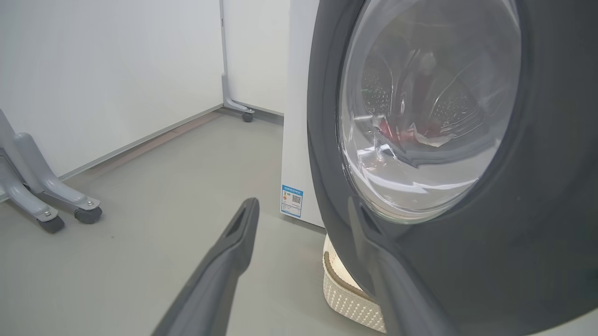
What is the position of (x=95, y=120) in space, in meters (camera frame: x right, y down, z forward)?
(-0.663, -0.187, 0.715)

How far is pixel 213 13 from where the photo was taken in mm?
962

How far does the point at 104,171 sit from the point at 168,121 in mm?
350

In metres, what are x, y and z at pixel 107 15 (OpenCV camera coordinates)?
(-0.572, -0.483, 0.640)

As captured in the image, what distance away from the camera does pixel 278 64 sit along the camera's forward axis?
3.359 feet

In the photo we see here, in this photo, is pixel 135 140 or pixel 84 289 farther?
pixel 135 140

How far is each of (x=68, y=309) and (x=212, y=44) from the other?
3.433 ft

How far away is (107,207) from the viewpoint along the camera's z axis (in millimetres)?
592

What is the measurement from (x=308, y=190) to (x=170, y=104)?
725 mm

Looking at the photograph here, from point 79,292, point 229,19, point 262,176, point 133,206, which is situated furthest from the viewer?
point 229,19

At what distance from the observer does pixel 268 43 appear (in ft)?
3.258

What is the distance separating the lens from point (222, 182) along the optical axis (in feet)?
2.471

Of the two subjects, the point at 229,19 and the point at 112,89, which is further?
the point at 229,19

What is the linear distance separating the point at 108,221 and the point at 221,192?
0.291 meters

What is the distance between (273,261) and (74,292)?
40.5 centimetres

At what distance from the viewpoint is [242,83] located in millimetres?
1139

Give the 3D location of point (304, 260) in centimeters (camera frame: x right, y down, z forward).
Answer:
(1.2, 21.3, 58.9)

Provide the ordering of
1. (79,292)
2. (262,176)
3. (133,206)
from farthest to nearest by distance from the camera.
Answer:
(262,176) > (133,206) > (79,292)

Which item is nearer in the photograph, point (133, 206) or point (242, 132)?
point (133, 206)

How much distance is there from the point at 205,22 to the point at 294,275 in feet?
3.426

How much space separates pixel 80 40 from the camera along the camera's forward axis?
0.605m

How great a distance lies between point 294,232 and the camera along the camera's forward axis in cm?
65.4

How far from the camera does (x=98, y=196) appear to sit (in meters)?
0.615
